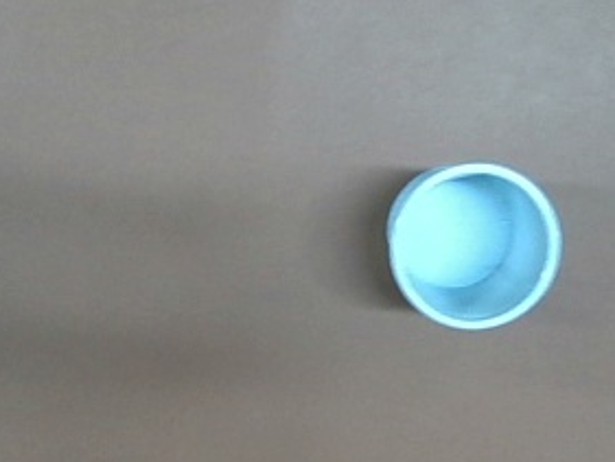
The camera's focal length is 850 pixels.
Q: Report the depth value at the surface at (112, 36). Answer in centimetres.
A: 54.0 cm
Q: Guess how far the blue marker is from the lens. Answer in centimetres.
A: I can't answer that: there isn't a blue marker in the photo.
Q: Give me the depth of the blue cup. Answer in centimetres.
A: 54.0 cm
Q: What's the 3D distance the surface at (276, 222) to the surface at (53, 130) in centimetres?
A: 15.2 cm
